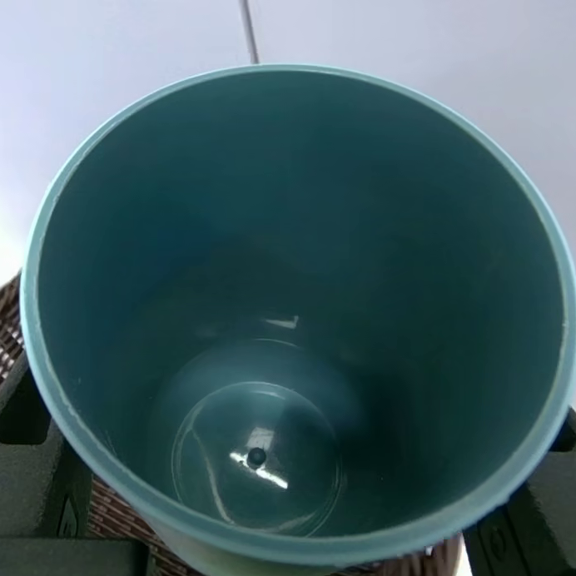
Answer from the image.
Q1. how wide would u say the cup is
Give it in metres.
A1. 0.072

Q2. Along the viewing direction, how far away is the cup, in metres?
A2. 0.127

